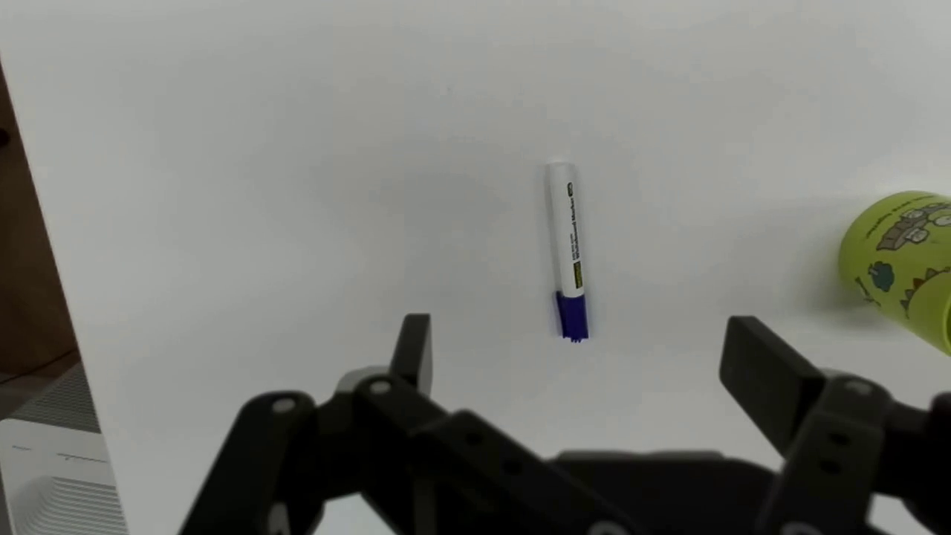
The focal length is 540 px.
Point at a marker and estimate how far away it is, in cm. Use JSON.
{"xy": [559, 172], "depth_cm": 36.5}
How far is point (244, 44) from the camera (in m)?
0.349
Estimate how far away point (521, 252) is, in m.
0.395
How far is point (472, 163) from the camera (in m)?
0.372
